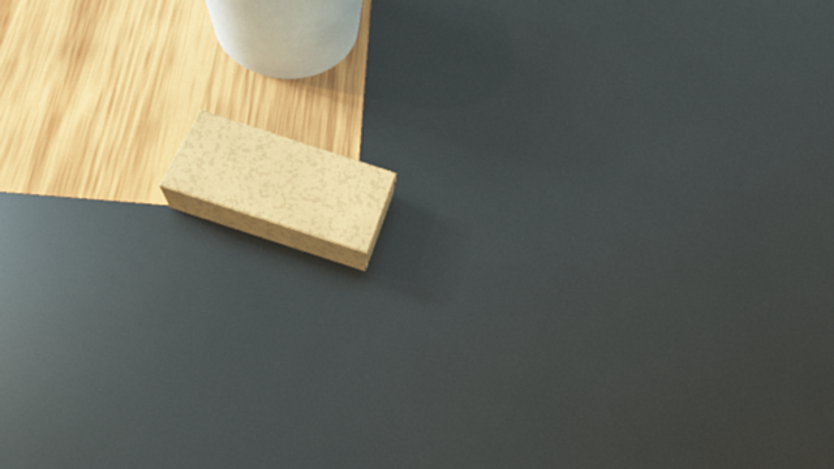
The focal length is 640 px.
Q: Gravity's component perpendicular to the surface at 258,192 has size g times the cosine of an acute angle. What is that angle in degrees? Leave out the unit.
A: 0
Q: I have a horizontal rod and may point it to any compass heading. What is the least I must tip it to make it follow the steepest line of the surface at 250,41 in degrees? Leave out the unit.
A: 87
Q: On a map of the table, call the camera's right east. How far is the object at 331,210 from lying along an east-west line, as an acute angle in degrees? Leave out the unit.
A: 17
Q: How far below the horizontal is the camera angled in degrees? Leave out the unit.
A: 65
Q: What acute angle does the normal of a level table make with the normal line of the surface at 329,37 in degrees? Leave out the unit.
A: 87
